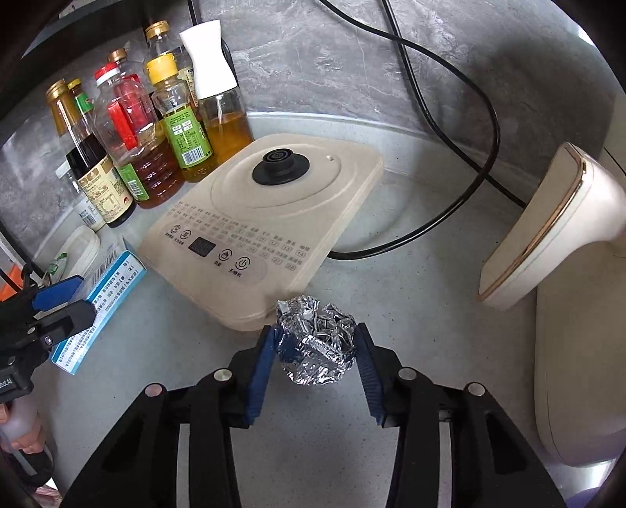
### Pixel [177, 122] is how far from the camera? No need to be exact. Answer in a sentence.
In camera coordinates, pixel [177, 122] has a depth of 22cm.

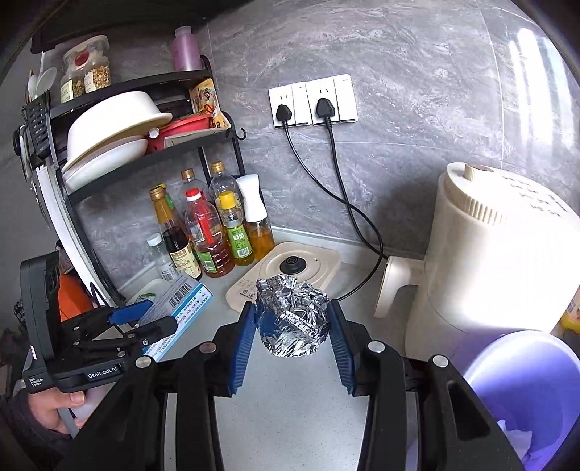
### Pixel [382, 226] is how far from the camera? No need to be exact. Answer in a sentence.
In camera coordinates, pixel [382, 226] has a depth of 42cm.

